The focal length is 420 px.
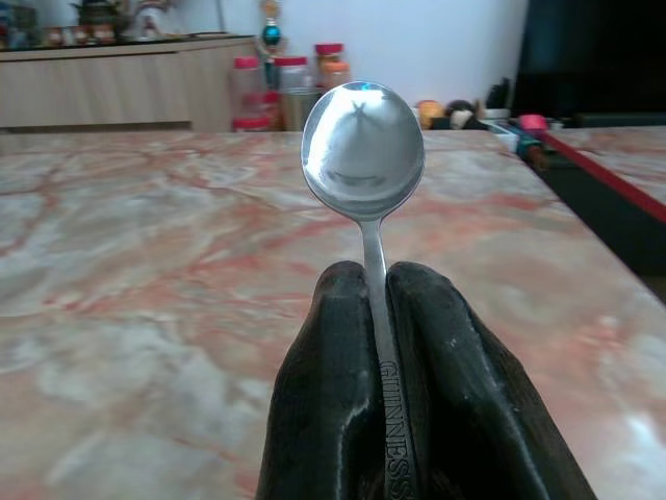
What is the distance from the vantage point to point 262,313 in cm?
31.2

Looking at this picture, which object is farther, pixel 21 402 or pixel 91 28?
pixel 91 28

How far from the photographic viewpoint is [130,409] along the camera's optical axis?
236mm

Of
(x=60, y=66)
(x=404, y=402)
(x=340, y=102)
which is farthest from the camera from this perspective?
(x=60, y=66)

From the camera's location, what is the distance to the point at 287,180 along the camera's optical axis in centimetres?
58.3

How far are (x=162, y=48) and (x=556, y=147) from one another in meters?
0.86

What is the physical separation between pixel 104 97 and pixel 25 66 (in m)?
0.19

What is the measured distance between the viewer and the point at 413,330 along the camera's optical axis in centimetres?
7.1

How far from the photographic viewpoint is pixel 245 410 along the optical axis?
0.760 ft

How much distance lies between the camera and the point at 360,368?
0.07 m

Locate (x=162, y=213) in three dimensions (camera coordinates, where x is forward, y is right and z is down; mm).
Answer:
(498, -194, -37)

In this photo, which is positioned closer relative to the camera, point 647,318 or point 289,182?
point 647,318

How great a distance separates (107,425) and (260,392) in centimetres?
8.3

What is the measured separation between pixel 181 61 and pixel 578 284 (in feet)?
3.11

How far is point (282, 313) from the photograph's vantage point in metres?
0.31

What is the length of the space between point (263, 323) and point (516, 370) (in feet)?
0.81

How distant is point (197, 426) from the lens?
0.22 metres

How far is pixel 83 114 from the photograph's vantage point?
1070 millimetres

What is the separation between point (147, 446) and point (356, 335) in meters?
0.20

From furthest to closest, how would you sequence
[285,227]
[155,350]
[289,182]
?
[289,182], [285,227], [155,350]

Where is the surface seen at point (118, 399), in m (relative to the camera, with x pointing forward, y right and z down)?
(0.243, -0.120, 0.090)

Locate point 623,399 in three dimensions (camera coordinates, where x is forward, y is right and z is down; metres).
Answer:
(0.226, 0.163, 0.085)
